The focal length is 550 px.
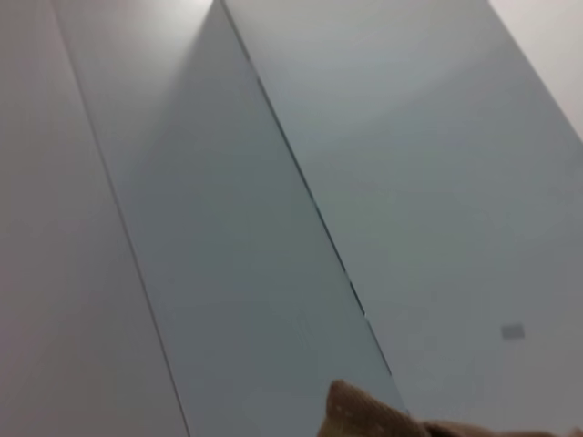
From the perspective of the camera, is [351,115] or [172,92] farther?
[351,115]

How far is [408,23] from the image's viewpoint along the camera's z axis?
91.8 centimetres

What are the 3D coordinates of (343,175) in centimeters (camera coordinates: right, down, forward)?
(9.9, -7.7, 93.6)

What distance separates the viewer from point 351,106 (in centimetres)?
94.5

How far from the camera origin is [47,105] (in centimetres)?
57.3

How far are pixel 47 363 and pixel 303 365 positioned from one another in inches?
14.12

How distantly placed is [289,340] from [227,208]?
0.654 ft

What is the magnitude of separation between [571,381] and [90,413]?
0.616m

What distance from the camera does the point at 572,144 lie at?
0.795 meters

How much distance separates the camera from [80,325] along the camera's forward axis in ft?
1.592

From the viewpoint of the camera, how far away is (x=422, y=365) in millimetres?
831

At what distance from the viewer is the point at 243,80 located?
99.0cm

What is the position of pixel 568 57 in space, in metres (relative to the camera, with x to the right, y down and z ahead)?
(0.743, -0.429, 1.469)

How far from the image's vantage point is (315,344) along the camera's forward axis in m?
0.766

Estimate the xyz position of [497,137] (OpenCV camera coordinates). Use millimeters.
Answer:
(318, -124, 837)

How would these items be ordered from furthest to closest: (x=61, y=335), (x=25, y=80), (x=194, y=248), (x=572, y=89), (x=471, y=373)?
1. (x=572, y=89)
2. (x=471, y=373)
3. (x=194, y=248)
4. (x=25, y=80)
5. (x=61, y=335)

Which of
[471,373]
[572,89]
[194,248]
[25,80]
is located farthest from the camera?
[572,89]

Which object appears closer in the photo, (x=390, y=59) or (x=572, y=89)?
(x=390, y=59)

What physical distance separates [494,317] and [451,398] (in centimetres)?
13.2

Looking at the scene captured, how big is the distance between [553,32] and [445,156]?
2.885ft

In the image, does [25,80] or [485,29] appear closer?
[25,80]

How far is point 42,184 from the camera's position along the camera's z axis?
0.519 m

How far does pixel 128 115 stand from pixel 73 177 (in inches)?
5.99
